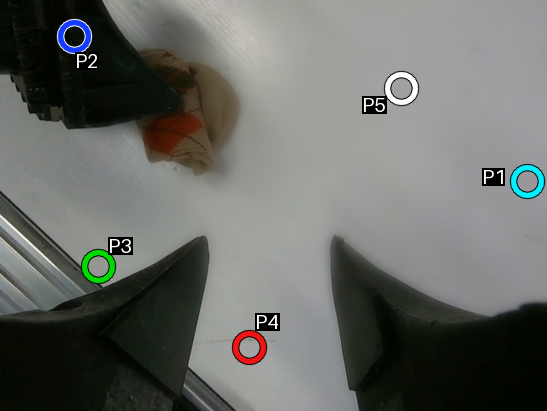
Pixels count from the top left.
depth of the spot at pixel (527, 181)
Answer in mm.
Roughly 304 millimetres from the viewpoint.
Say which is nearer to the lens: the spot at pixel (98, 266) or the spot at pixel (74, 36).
The spot at pixel (74, 36) is nearer.
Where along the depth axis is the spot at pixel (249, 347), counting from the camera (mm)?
It's 337 millimetres away.
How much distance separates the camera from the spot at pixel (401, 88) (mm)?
Around 293 millimetres.
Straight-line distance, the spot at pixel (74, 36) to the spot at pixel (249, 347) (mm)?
Approximately 294 millimetres.
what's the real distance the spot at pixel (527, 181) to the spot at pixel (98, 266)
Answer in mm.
413 millimetres or so.
